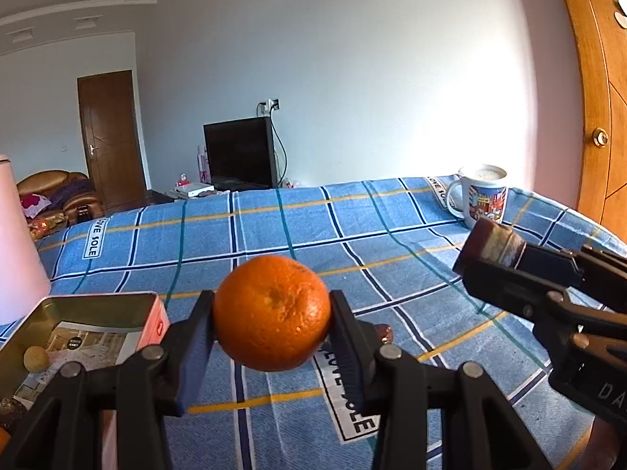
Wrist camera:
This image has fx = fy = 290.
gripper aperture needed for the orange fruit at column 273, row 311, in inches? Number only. 1.7
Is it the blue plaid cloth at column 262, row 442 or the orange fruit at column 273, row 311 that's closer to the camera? orange fruit
